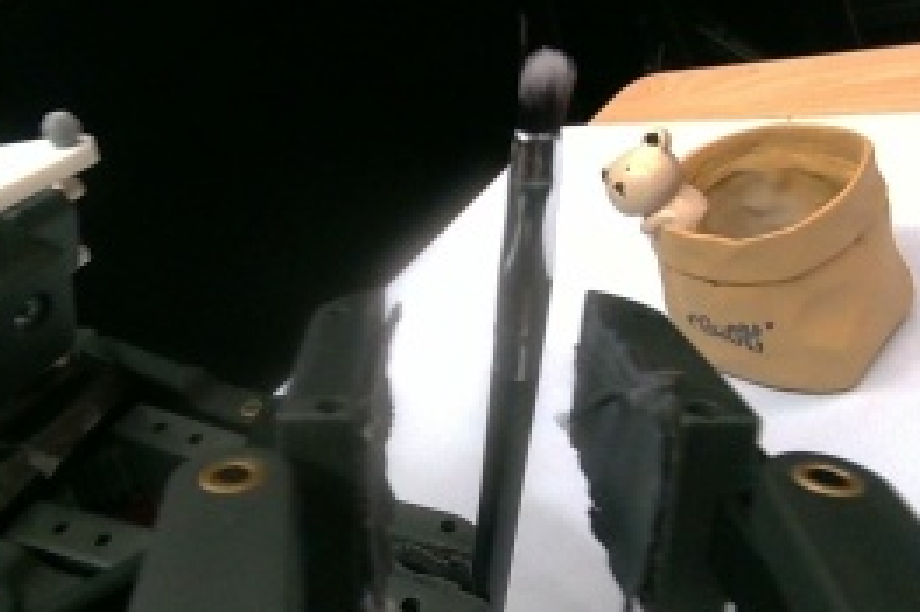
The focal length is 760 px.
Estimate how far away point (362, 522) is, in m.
0.080
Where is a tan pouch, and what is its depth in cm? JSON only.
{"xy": [788, 285], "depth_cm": 24.8}
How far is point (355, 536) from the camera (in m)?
0.080
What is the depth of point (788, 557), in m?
0.063
